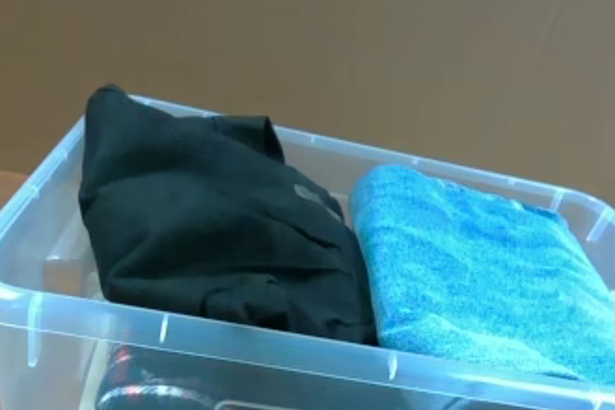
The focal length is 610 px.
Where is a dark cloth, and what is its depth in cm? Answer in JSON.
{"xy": [222, 239], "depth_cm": 27.5}
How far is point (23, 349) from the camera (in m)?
0.207
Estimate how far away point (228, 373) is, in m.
0.216
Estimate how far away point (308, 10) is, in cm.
53.4
